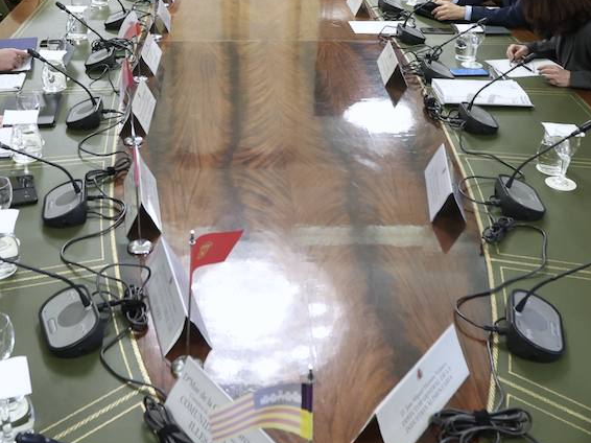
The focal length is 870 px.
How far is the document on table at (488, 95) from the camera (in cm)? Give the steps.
Edge pixels: (433, 92), (527, 94)
Actual size ≈ 29.2 cm
Size in pixels = sqrt((527 - 433)^2 + (94 - 92)^2) = 94 px
Depth = focal length * actual size / size in pixels = 870 * 29.2 / 94 = 270.3 cm
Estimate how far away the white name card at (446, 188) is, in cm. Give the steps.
Edge pixels: (441, 144), (451, 214)
Actual size ≈ 16.1 cm
Size in pixels = sqrt((451 - 441)^2 + (214 - 144)^2) = 71 px
Depth = focal length * actual size / size in pixels = 870 * 16.1 / 71 = 197.3 cm
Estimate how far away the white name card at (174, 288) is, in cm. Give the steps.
Edge pixels: (161, 235), (174, 348)
Actual size ≈ 20.1 cm
Size in pixels = sqrt((174 - 161)^2 + (348 - 235)^2) = 114 px
Depth = focal length * actual size / size in pixels = 870 * 20.1 / 114 = 153.4 cm
